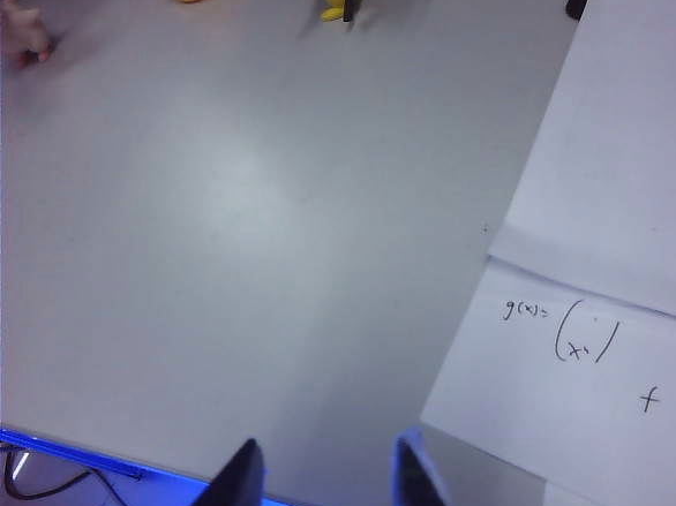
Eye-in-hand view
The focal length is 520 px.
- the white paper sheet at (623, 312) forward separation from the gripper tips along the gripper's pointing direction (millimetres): 70
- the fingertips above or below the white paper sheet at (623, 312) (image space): below
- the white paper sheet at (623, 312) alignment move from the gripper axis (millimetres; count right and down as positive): 86, 24
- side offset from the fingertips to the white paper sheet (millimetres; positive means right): 86
